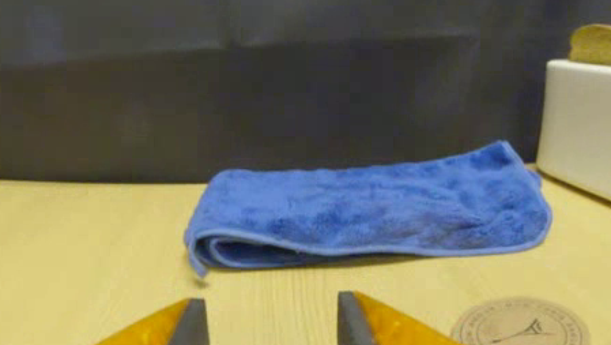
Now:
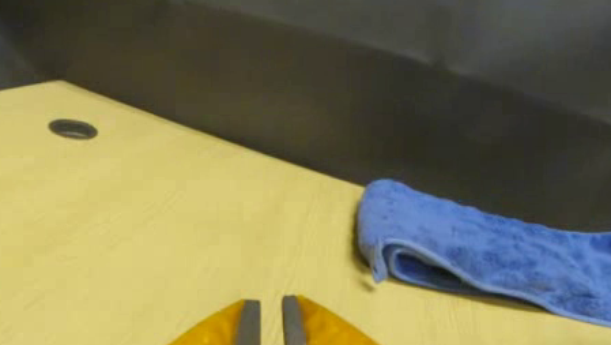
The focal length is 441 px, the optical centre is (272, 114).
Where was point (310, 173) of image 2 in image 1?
[161, 188]
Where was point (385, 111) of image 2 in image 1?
[204, 106]
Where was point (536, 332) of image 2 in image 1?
[410, 283]
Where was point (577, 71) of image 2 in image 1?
[383, 0]
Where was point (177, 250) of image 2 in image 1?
[23, 296]
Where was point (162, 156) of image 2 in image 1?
[21, 215]
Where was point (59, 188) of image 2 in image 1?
out of view
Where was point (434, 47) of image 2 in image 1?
[223, 30]
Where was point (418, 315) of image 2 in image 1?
[256, 300]
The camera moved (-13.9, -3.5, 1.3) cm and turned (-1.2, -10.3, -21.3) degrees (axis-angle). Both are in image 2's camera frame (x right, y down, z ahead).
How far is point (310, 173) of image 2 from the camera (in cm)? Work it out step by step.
Same point in image 1: (161, 188)
Lens distortion: too large to triangulate
Depth ≈ 67.3 cm
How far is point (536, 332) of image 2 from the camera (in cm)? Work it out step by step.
Same point in image 1: (410, 283)
Lens distortion: too large to triangulate
Depth ≈ 31.9 cm
